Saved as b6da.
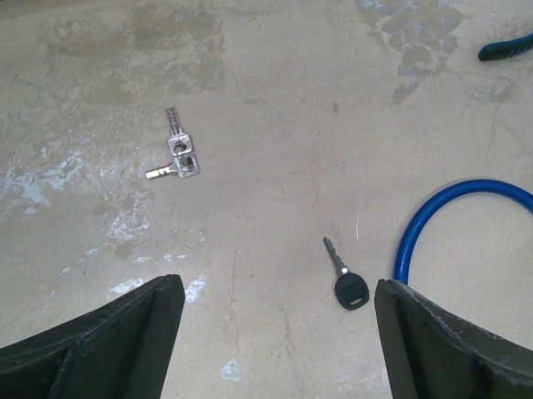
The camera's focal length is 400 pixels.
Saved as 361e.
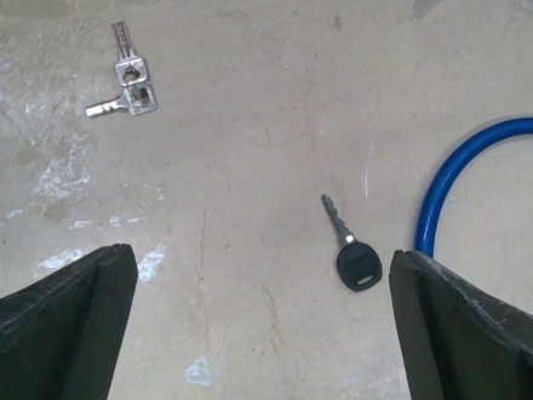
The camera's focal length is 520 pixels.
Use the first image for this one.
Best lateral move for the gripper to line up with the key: right.
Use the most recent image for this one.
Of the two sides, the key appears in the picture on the right.
